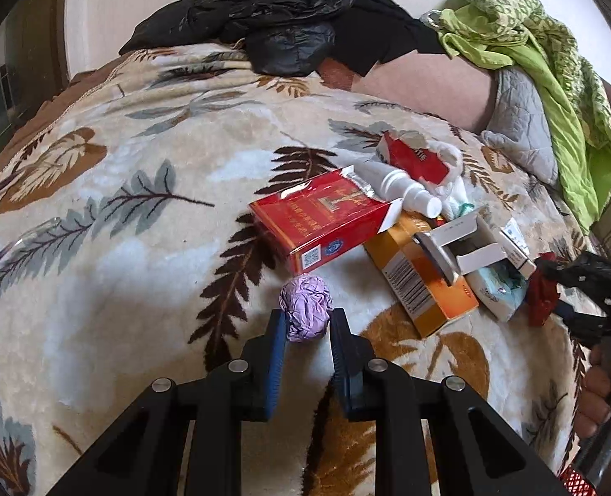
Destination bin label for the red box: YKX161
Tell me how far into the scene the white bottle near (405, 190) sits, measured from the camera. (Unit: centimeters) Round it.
16
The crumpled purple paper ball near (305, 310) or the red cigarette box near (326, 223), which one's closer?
crumpled purple paper ball
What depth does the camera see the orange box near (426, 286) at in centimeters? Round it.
14
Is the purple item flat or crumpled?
It is crumpled into a ball.
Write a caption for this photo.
A gripper closes in on a purple ball beside a heap of packaging on a bed-like surface.
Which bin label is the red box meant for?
YKX161
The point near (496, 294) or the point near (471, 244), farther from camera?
point near (496, 294)
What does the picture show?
A black two-fingered gripper reaches for a crumpled purple ball on a leaf-patterned blanket, near a pile of boxes and other small items.
